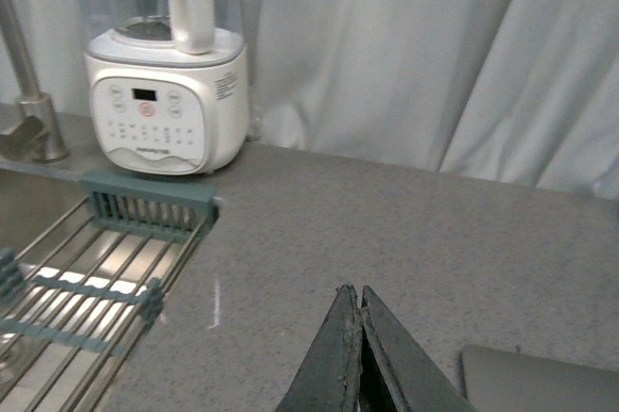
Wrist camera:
The planar move that aligns the end effector with the laptop is 21 centimeters to the right and 25 centimeters down.
For the fingertips to be even with the laptop, the arm must advance 15 centimeters.
